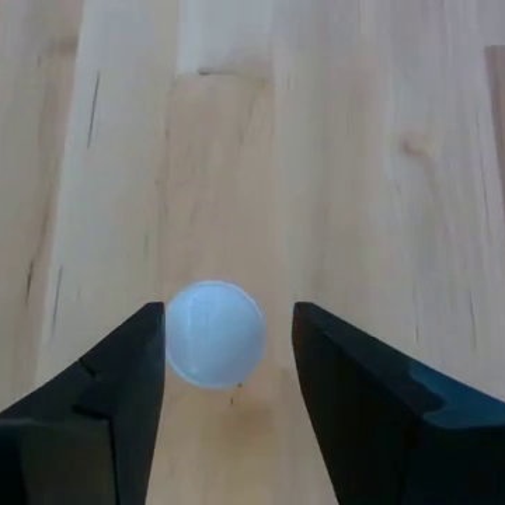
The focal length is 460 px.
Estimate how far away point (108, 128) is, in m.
0.196
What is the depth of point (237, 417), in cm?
16.3
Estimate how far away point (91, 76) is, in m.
0.203
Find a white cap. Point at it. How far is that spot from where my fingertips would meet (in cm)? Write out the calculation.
Where the fingertips would meet: at (241, 325), depth ~ 10.9 cm
White cap: at (216, 334), depth ~ 11.2 cm
Forward = object depth - fingertip depth = 11.2 - 10.9 = 0.3 cm
Right of the fingertips ~ -0.6 cm
Down from the fingertips ~ 0.3 cm
Straight-line distance = sqrt(forward**2 + right**2 + down**2) = sqrt(0.3**2 + (-0.6)**2 + 0.3**2) = 0.7 cm
